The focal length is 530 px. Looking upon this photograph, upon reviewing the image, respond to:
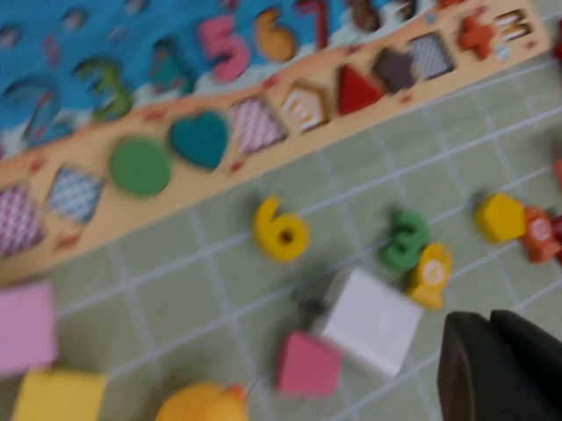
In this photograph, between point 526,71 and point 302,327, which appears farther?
point 526,71

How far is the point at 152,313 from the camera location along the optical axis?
0.293m

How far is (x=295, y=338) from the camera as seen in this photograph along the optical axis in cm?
29.8

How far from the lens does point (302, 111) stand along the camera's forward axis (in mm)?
352

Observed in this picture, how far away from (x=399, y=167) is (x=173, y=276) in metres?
0.173

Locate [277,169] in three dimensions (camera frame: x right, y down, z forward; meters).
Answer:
(-0.003, -0.029, 0.340)

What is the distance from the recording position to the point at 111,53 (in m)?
0.318

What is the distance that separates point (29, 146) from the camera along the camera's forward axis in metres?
0.289

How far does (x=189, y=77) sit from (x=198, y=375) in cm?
17.7

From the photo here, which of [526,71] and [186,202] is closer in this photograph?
[186,202]

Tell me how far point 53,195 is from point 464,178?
0.272 meters

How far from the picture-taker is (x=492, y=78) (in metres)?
0.423

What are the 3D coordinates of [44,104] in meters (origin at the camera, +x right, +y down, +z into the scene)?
(-0.132, -0.061, 0.299)

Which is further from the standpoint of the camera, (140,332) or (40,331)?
(140,332)

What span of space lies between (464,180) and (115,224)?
0.795ft

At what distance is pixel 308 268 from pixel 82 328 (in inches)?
5.21

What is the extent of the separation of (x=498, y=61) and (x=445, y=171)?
0.112 meters

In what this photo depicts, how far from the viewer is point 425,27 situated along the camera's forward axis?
407 millimetres

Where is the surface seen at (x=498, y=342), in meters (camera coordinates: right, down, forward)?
(0.039, 0.023, 0.097)

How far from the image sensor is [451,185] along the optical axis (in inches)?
15.01

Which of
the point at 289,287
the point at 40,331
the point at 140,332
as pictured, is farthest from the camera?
the point at 289,287

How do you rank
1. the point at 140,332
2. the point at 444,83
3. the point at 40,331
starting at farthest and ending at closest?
the point at 444,83 → the point at 140,332 → the point at 40,331

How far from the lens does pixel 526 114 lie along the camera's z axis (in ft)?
1.390
